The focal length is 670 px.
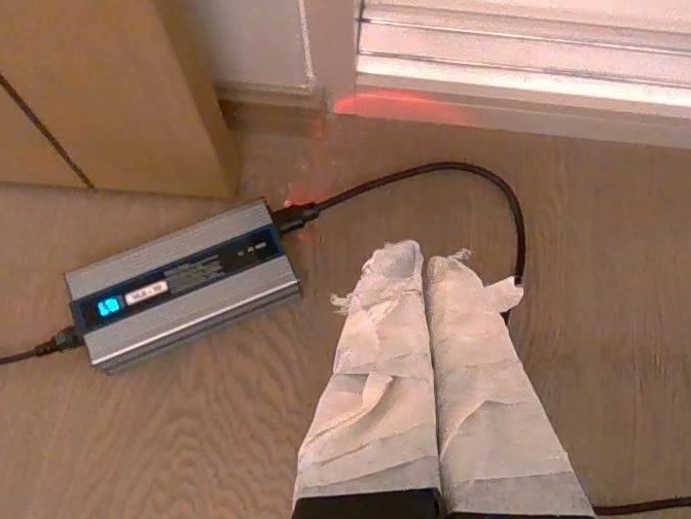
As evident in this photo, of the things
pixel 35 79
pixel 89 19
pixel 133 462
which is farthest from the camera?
pixel 133 462

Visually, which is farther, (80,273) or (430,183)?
(430,183)

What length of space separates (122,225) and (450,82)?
0.412 m

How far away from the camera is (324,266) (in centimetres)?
77.2

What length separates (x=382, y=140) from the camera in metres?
0.827

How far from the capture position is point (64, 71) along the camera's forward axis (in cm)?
56.4

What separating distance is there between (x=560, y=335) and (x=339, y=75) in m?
0.382

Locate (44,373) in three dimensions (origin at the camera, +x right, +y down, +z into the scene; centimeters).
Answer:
(-33.0, 12.5, 73.2)

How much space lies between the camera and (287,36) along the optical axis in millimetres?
706

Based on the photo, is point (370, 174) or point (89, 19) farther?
point (370, 174)

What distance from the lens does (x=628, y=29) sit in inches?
30.98

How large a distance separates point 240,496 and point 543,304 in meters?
0.391

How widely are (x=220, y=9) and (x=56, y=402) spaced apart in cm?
44.4

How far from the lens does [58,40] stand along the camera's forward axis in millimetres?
526

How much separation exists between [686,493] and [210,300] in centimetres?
53.4

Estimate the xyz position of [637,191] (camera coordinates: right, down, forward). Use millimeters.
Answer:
(346, -81, 802)

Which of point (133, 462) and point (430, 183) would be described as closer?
point (133, 462)

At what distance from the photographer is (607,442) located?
2.290ft

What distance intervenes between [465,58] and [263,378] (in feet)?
1.407

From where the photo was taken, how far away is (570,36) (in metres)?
0.791

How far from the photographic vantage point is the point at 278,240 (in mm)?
724

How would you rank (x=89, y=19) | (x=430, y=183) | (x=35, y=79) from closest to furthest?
(x=89, y=19) → (x=35, y=79) → (x=430, y=183)

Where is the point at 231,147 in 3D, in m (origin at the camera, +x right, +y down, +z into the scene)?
(-0.125, -0.122, 0.747)
